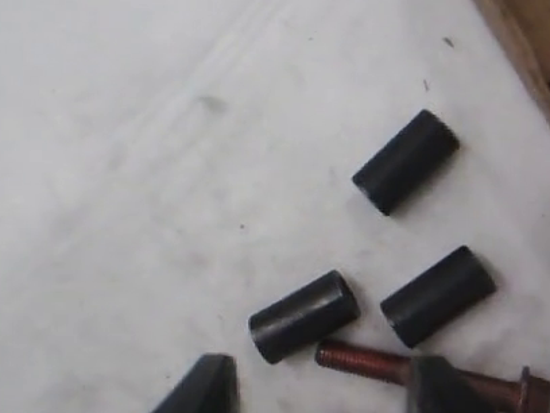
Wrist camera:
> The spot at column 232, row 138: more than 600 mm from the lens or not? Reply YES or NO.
NO
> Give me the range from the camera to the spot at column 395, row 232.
roughly 223 mm
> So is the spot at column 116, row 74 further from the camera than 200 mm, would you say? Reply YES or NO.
YES
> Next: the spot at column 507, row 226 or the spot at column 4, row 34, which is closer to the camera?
the spot at column 507, row 226
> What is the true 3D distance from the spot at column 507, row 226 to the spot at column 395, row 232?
roughly 37 mm
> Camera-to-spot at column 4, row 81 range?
roughly 271 mm
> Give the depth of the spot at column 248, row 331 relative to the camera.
roughly 232 mm
